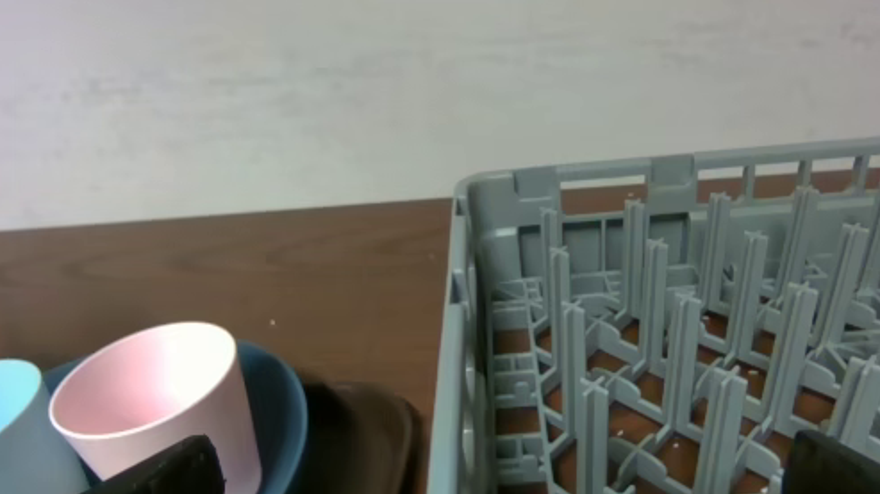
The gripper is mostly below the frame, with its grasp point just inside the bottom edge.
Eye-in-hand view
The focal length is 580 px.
Are the gripper fingertips closer than 500 mm to the light-blue cup? Write 1 for yes and 0 for no. 1
Determine the left-right offset of the plate at (277,405) from the fingertips. [mm] left 116
How far ahead of your fingertips is the plate at (277,405), counting only the way the gripper faces, in mm? Number only. 181
